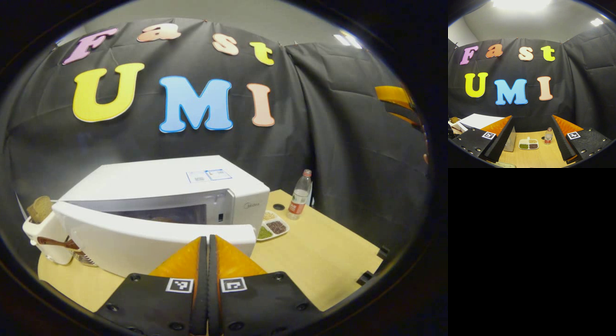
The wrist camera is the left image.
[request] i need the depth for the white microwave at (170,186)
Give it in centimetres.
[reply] About 26.5 centimetres.
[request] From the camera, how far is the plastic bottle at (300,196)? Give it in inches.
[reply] About 20.2 inches.
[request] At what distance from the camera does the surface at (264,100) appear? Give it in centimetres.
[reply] 79.9 centimetres from the camera.
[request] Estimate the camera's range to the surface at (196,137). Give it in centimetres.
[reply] 67.1 centimetres from the camera.
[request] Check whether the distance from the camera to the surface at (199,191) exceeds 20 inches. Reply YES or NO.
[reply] NO
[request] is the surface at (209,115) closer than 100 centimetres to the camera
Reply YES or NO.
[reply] YES
